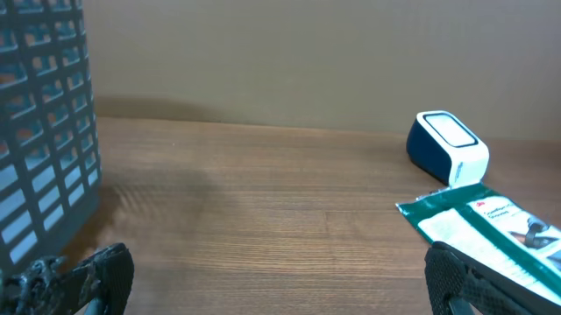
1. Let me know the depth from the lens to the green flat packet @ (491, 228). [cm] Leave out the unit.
33.5
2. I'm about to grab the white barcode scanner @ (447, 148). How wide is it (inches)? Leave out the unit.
5.5
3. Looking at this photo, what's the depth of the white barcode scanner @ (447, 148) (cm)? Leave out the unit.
44.4
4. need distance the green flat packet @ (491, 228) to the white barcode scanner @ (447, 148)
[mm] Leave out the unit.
149
